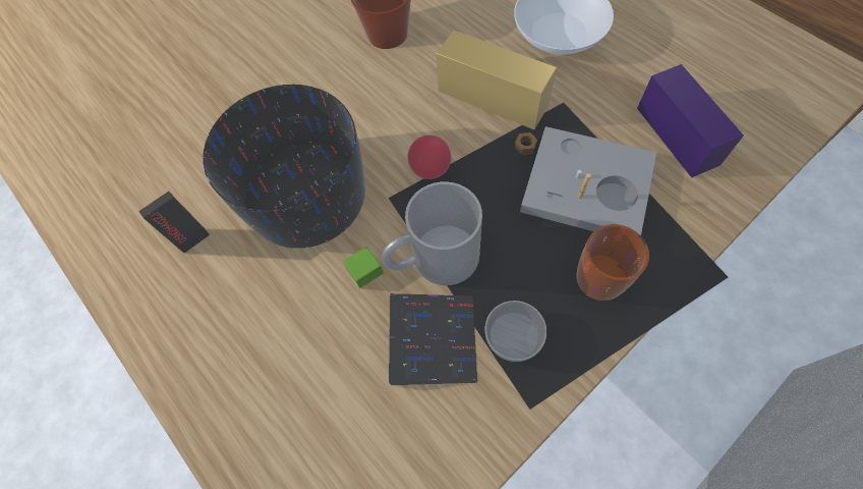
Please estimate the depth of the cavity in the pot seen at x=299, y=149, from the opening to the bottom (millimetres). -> ~105 millimetres.
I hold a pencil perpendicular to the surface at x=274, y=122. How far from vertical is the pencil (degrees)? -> ~85°.
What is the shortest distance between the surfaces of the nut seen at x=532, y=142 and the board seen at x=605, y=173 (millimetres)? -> ~5 millimetres.
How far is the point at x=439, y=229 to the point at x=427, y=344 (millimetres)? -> ~150 millimetres.
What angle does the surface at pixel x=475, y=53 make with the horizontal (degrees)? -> ~0°.
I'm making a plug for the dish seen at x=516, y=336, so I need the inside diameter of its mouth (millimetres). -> ~64 millimetres.
